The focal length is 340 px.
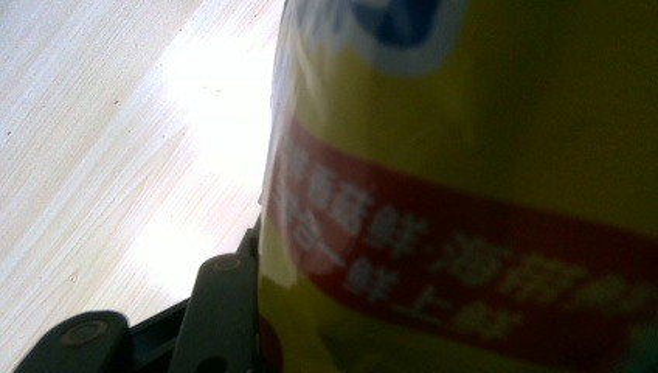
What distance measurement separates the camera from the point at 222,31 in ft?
0.780

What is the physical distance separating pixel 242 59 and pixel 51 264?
7.79 inches

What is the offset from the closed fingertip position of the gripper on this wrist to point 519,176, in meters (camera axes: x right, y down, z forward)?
(0.017, -0.008, -0.067)

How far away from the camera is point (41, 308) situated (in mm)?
238

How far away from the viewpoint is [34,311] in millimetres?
236

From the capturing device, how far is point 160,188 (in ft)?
0.861

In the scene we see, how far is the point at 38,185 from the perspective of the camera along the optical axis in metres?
0.200

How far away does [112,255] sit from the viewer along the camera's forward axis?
26.0 centimetres

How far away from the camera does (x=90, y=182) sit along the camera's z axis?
8.64 inches

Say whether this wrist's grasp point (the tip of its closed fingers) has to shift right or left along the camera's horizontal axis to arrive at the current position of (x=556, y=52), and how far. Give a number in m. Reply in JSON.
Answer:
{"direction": "right", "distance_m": 0.020}

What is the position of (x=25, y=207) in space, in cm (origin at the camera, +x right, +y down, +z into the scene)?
(-18.2, 1.3, 20.1)

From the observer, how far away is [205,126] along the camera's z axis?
26.3 centimetres

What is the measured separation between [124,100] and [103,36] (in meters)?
0.039

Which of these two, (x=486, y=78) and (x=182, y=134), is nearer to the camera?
(x=486, y=78)

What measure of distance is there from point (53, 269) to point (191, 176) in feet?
0.368

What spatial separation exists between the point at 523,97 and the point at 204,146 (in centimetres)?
26.3

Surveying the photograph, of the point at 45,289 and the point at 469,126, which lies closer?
the point at 469,126

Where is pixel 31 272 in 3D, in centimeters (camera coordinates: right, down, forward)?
(-19.7, 5.7, 22.2)

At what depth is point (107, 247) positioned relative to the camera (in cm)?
25.4

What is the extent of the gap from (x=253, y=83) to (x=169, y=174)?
0.326 ft

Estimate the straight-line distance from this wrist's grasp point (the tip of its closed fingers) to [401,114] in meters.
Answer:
0.066

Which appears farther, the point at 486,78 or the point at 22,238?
the point at 22,238

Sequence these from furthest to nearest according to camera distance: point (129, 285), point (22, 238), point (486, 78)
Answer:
1. point (129, 285)
2. point (22, 238)
3. point (486, 78)

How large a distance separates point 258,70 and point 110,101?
11.3 centimetres

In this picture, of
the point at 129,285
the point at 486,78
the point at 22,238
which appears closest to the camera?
the point at 486,78

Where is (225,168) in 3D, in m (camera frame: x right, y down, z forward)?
(-0.093, -0.016, 0.307)

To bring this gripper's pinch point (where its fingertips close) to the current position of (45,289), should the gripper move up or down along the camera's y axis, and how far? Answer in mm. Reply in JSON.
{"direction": "down", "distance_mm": 66}
